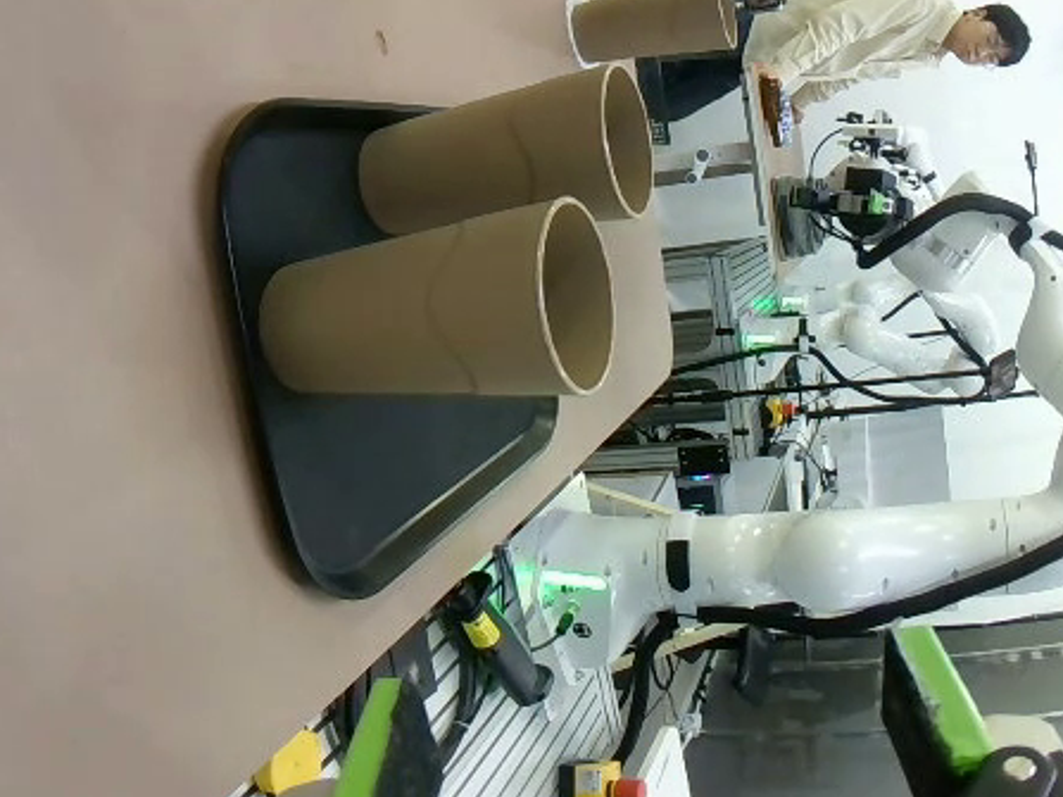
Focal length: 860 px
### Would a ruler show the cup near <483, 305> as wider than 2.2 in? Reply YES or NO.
YES.

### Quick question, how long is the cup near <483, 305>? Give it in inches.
6.8 in.

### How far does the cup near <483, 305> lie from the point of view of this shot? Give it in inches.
13.3 in.

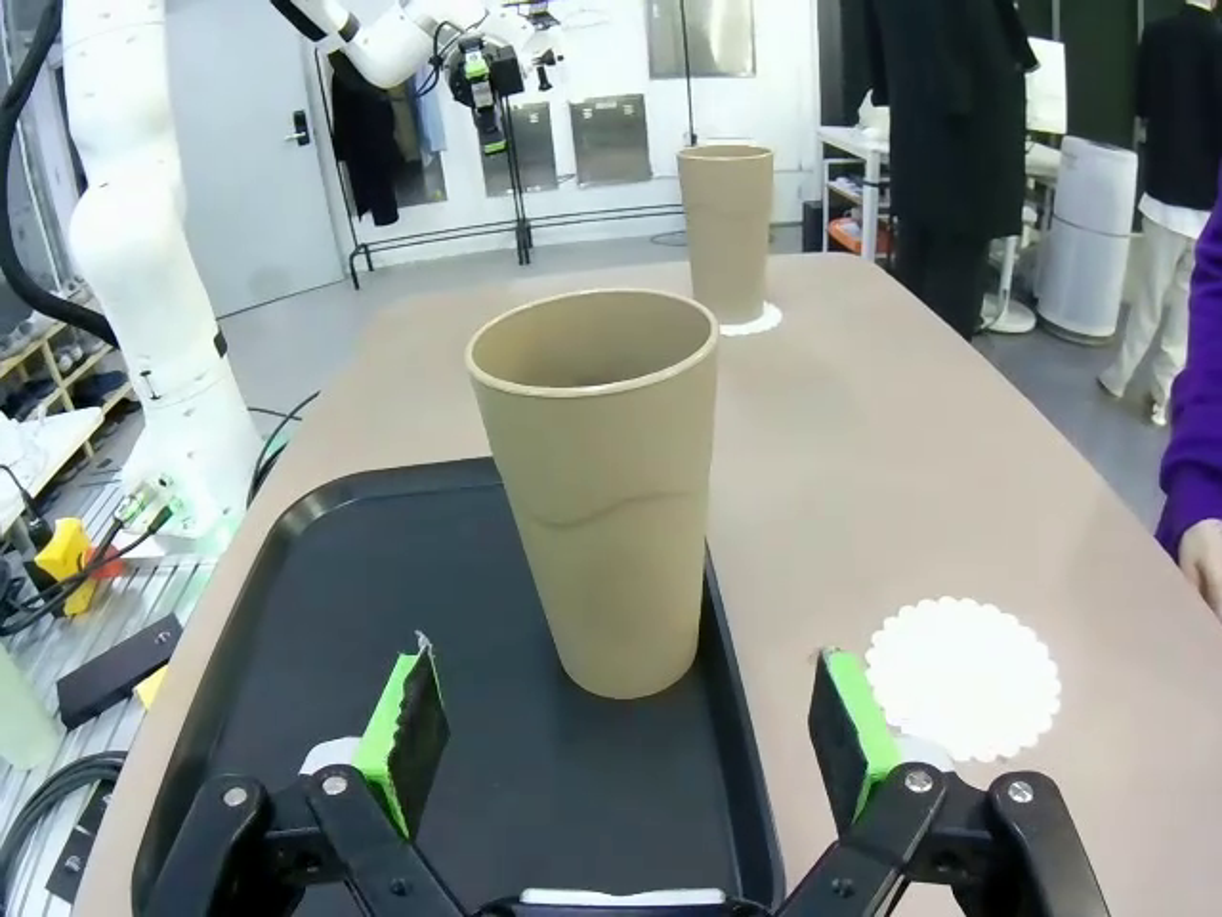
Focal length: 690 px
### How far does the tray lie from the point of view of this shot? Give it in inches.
10.1 in.

